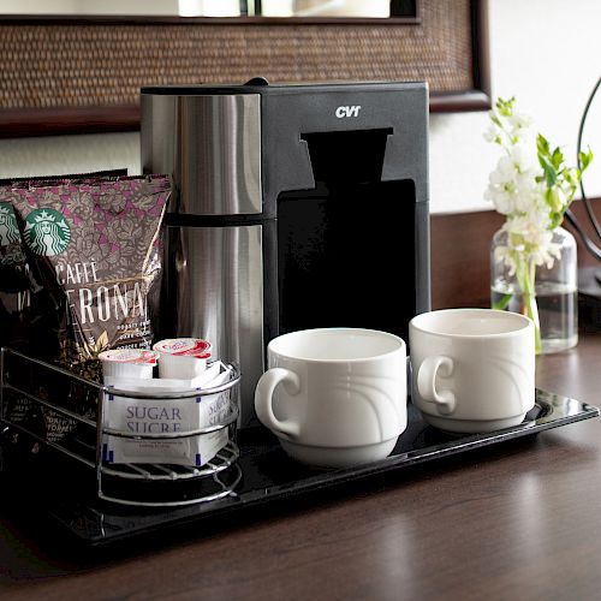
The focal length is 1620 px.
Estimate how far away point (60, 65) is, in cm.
132.1
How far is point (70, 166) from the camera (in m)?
1.379
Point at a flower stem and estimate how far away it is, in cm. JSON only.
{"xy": [529, 297], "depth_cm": 145.0}
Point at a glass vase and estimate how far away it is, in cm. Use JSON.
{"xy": [540, 292], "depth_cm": 149.8}
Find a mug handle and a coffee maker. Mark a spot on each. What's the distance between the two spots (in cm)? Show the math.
Mug handle: pixel (267, 399), depth ≈ 110.0 cm
Coffee maker: pixel (290, 210), depth ≈ 123.5 cm
Gap across the image ≈ 13.7 cm
Depth gap = 123.5 - 110.0 = 13.5 cm
Straight-line distance = sqrt(gap across the image^2 + depth gap^2) = sqrt(13.7^2 + 13.5^2) = 19.2 cm
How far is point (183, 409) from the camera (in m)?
1.067
